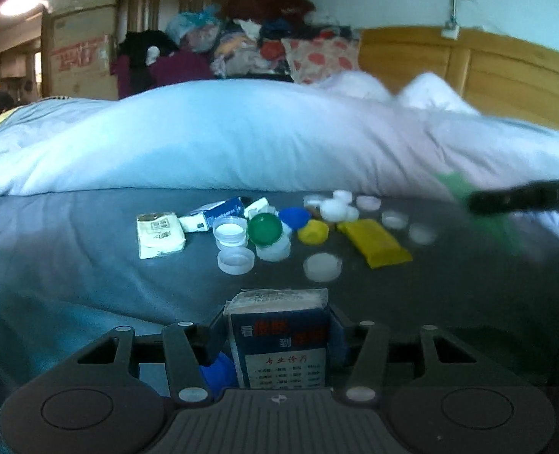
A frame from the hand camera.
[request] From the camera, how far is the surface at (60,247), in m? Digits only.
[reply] 0.306
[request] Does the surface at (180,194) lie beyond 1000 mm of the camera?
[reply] no
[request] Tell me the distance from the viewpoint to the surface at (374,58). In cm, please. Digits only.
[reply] 125.0
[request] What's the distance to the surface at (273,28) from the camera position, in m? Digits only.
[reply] 1.469
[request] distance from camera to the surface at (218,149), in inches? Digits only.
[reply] 19.4
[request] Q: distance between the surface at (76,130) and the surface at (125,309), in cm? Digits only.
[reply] 46.1
